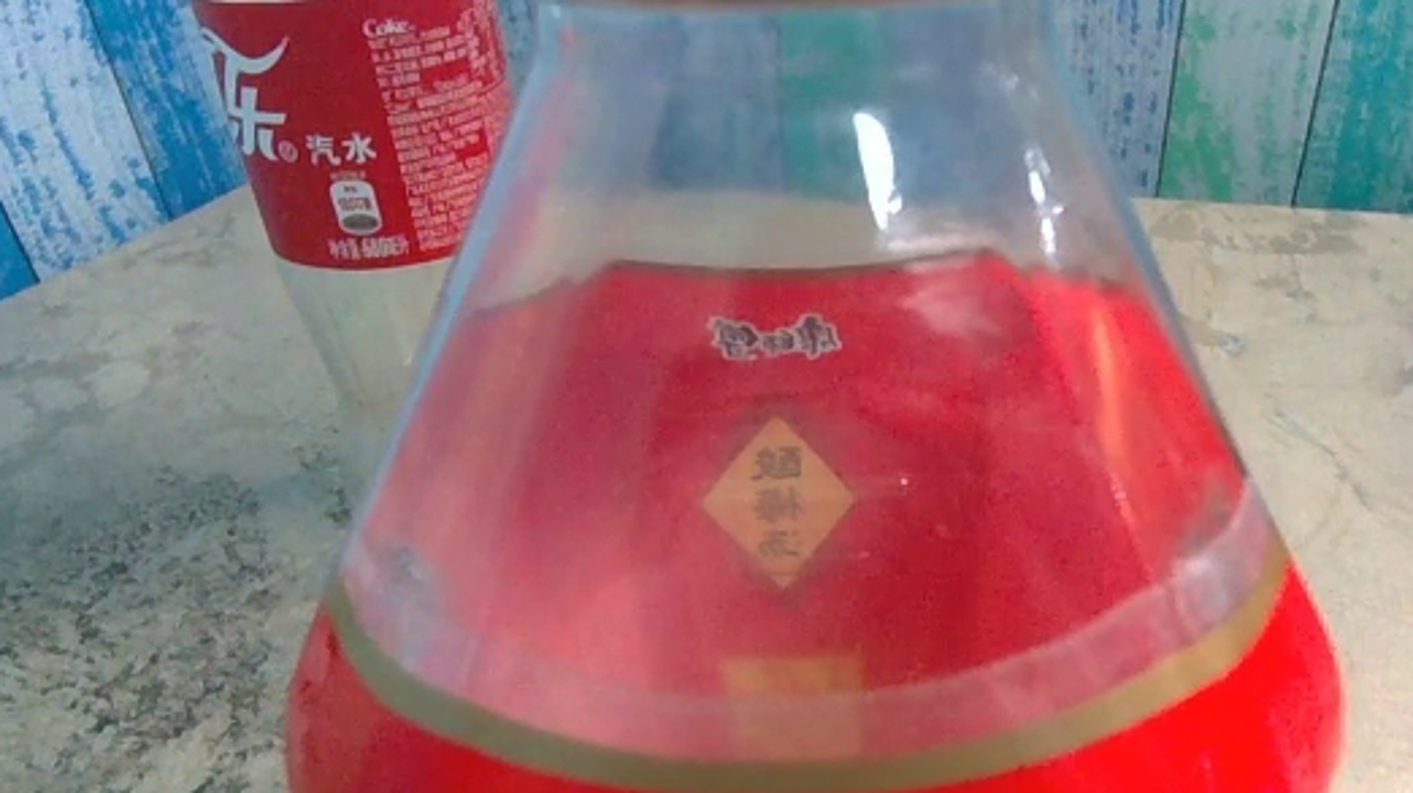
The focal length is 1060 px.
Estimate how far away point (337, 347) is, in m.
0.287
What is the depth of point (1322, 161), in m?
0.626
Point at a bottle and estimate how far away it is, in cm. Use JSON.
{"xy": [342, 1], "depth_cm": 23.2}
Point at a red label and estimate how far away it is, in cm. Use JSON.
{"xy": [366, 101], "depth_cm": 24.3}
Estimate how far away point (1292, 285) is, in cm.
49.8
